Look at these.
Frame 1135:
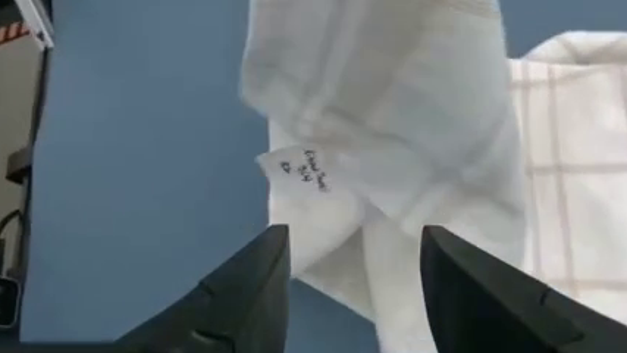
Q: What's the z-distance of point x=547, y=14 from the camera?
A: 15.8 inches
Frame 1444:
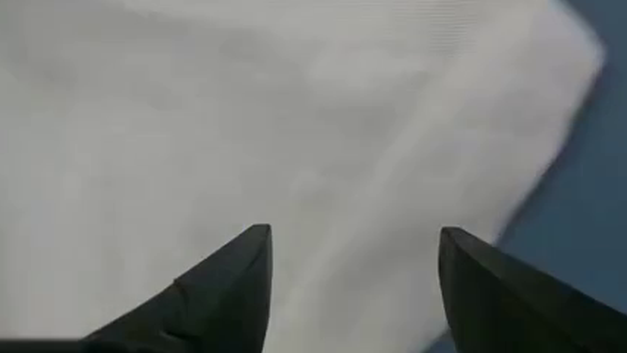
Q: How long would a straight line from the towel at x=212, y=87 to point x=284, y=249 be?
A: 4.1 inches
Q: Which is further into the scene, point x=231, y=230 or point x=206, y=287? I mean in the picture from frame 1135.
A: point x=231, y=230
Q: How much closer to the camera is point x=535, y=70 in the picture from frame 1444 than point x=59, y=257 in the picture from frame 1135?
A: 9.1 inches
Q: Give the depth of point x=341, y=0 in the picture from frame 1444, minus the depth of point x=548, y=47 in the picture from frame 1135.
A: -4.7 inches
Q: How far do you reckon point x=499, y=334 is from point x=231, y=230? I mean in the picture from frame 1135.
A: 13.8 inches
